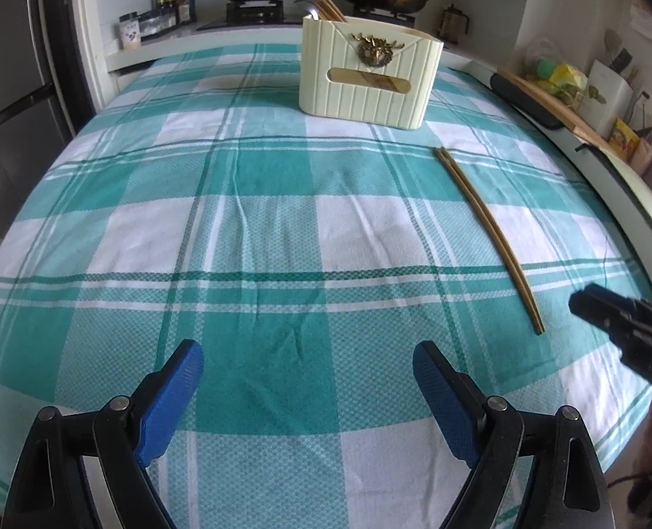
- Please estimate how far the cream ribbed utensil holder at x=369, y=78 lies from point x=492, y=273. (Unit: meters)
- 0.245 meters
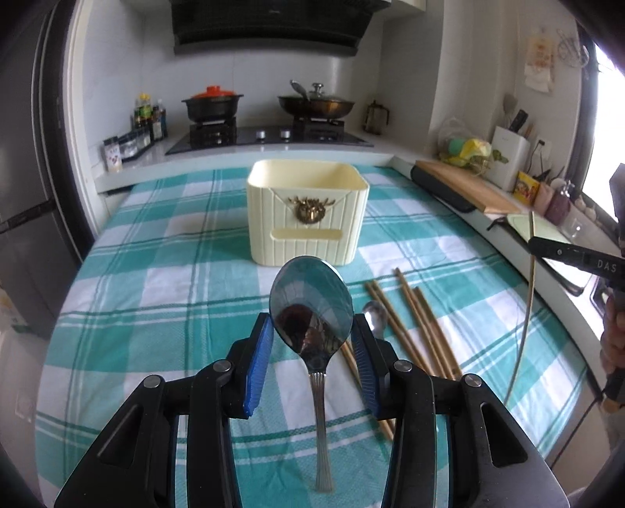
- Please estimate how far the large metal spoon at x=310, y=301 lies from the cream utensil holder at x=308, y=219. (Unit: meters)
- 0.207 meters
